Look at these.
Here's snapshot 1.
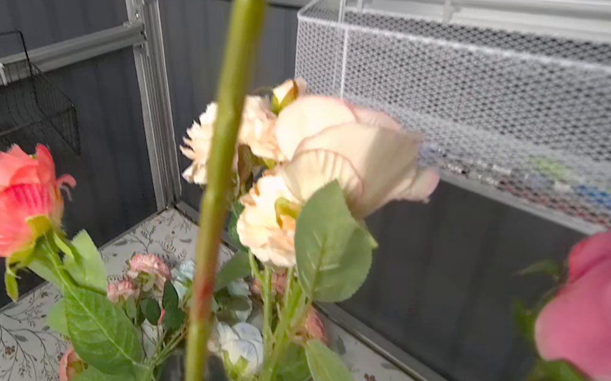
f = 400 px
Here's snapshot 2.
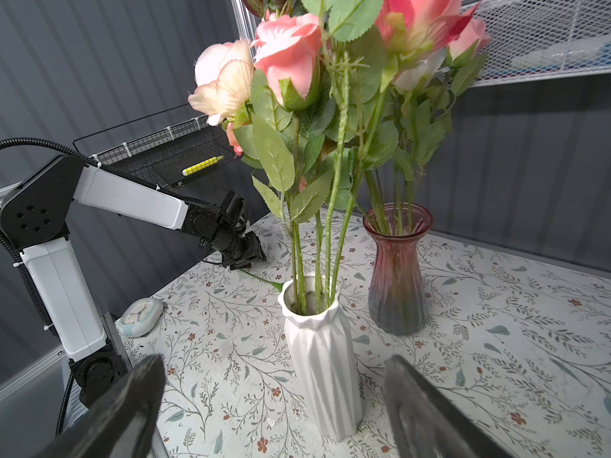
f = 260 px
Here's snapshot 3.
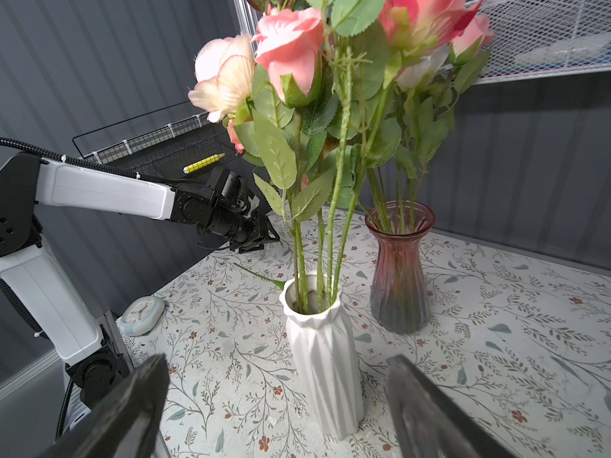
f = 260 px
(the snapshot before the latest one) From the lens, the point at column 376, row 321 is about fifty-two centimetres away.
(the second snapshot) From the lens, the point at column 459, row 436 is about seven centimetres away.
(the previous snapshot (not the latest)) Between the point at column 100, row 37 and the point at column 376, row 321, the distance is eighty-six centimetres.
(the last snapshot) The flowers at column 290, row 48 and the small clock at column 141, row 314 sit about sixty-eight centimetres from each other.
